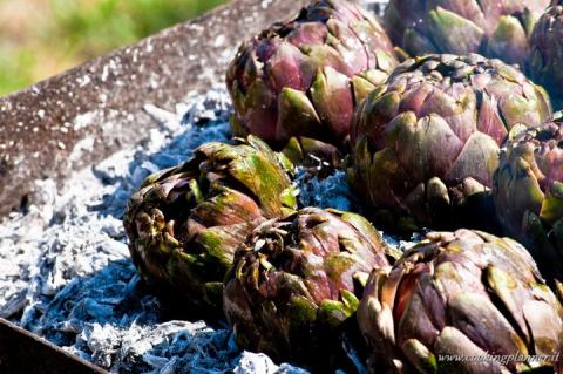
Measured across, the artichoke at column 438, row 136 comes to 0.098m.
